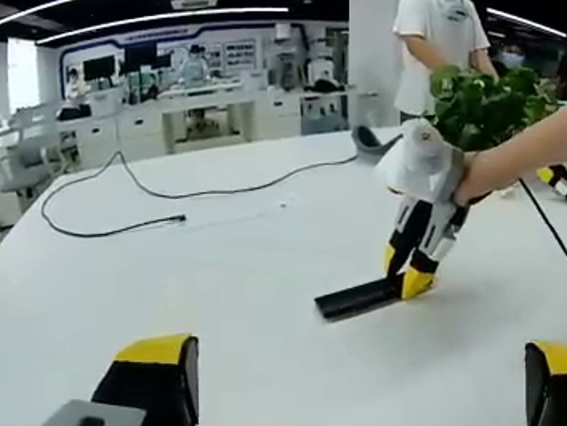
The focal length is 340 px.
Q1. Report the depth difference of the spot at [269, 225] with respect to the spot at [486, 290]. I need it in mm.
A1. 237 mm

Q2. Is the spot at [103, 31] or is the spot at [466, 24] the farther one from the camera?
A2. the spot at [103, 31]

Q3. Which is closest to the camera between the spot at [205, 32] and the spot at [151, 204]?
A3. the spot at [151, 204]

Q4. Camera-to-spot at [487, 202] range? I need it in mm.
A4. 595 mm

